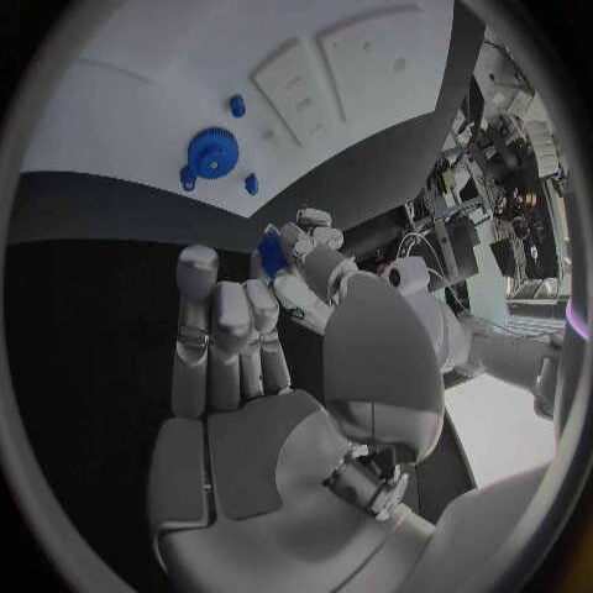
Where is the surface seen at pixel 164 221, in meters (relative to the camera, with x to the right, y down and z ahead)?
(-0.223, -0.104, 0.230)

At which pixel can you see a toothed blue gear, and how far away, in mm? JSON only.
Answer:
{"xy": [211, 153], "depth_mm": 142}

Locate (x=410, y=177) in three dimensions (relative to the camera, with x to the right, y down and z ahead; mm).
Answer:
(333, -267, 351)

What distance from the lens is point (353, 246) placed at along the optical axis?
5.684 ft

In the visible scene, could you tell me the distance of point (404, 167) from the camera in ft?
1.000

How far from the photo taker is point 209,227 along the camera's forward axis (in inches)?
12.52

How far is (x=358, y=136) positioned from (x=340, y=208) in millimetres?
257

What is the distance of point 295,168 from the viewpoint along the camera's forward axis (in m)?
0.243

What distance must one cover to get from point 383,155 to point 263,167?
24.0cm

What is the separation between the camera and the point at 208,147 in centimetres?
13.9

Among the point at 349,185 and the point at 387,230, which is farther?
the point at 387,230

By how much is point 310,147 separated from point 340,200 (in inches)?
9.08

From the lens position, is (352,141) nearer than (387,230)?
Yes

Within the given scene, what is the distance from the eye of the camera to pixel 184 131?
11.8cm

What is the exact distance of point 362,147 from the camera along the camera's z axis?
23.2 centimetres

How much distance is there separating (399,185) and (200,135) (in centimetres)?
50.8

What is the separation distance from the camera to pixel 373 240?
1611mm
